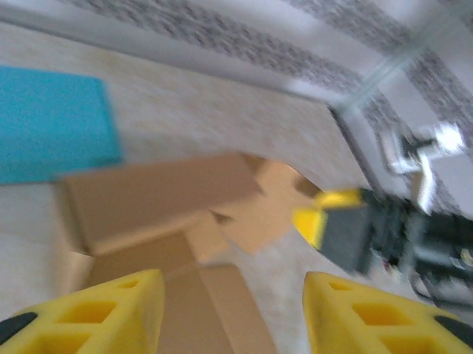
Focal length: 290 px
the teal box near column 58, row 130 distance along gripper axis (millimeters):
235
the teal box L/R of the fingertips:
left
